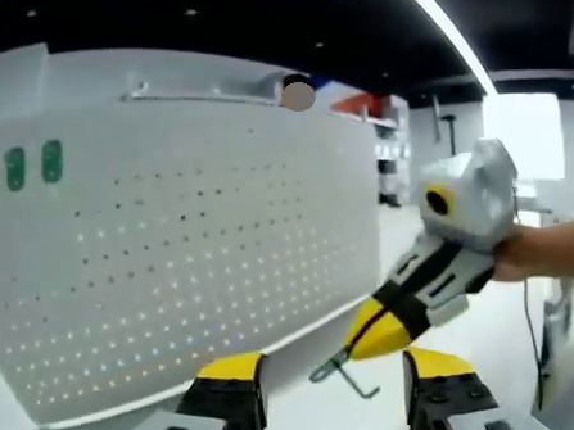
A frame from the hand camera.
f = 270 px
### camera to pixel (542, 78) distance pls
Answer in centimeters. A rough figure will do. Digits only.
288

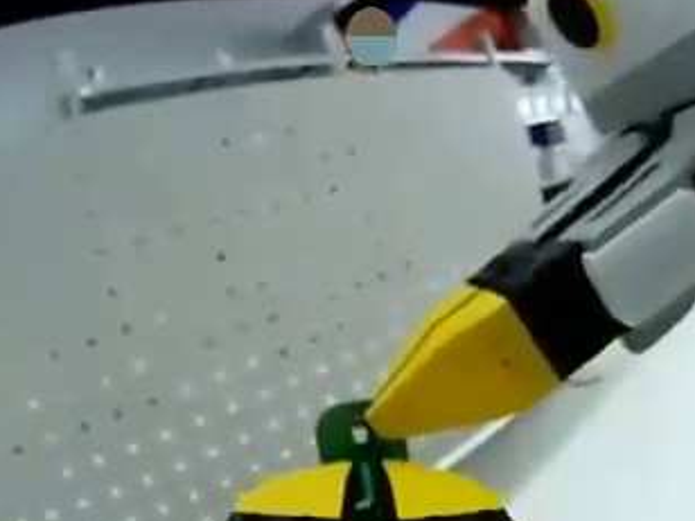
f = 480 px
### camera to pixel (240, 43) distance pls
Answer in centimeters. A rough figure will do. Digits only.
288

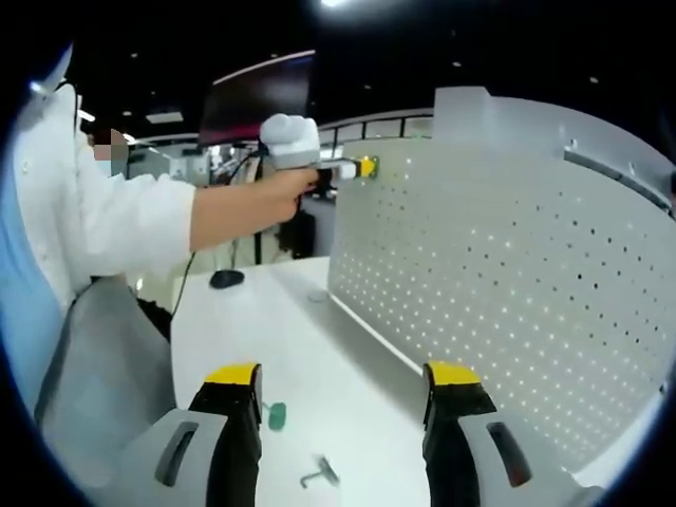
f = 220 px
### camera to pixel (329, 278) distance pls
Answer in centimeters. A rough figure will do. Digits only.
56

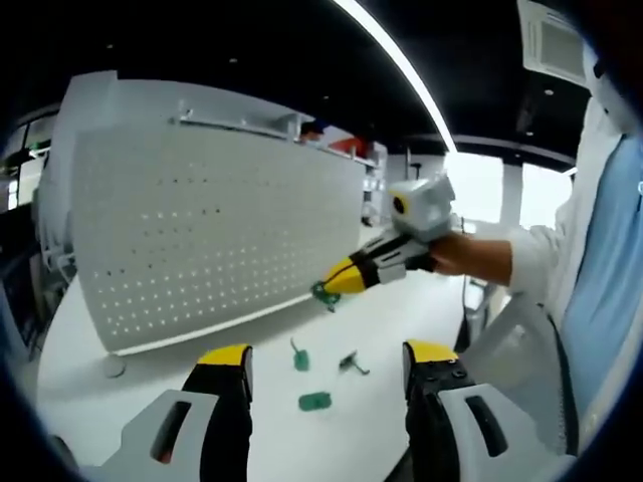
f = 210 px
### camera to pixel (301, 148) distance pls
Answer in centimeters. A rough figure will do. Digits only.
43

